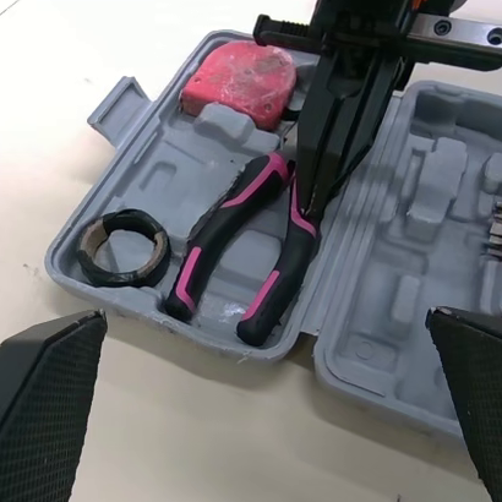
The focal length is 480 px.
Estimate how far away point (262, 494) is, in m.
0.182
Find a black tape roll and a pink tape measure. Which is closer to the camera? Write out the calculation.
Black tape roll: at (125, 246), depth ≈ 24.0 cm
Pink tape measure: at (241, 77), depth ≈ 28.5 cm
Compare the depths: 24.0 < 28.5
Answer: black tape roll
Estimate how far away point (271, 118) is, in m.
0.271
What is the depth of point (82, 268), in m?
0.227
